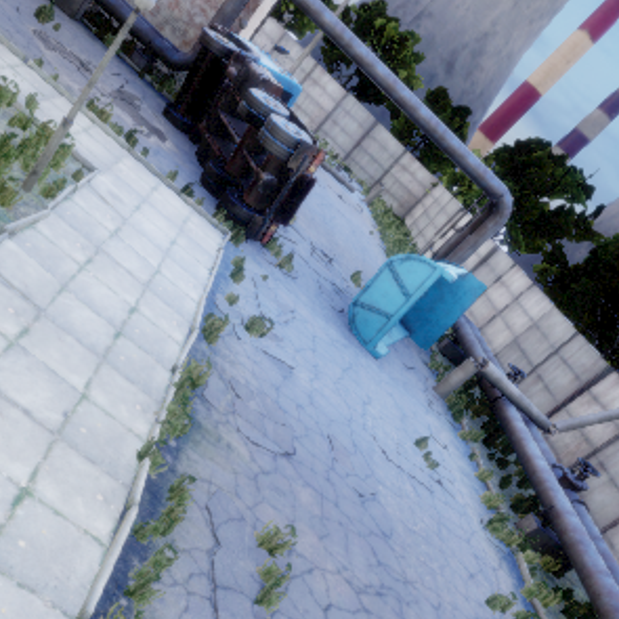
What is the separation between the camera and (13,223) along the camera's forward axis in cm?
934

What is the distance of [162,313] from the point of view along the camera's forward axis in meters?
11.2

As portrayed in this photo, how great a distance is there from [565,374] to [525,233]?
768 inches

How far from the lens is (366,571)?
9644 mm

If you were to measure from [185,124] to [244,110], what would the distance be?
14.4 feet

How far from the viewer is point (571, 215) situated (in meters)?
45.7

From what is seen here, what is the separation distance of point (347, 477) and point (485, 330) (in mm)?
21810

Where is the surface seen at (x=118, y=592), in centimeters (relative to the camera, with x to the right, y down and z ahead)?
(-176, 263, 572)

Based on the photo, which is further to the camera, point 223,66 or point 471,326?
point 471,326

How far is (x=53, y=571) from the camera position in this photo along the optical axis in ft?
17.5

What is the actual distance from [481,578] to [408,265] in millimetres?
8620

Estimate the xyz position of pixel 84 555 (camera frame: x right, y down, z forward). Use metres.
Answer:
(-2.09, 2.29, 5.76)

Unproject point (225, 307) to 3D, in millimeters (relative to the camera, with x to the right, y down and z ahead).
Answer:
(-1720, 14, 13460)

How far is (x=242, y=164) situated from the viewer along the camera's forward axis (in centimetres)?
1938

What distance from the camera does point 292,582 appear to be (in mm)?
8014

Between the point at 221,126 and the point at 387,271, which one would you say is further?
the point at 221,126

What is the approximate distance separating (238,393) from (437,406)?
35.3ft

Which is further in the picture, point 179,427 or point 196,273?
point 196,273

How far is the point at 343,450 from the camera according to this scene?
486 inches

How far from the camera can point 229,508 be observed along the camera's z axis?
26.4ft

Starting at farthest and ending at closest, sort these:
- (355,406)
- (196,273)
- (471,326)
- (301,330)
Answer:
1. (471,326)
2. (301,330)
3. (355,406)
4. (196,273)

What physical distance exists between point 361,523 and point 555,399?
15.9 m

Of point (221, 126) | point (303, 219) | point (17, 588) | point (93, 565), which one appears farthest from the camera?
point (303, 219)
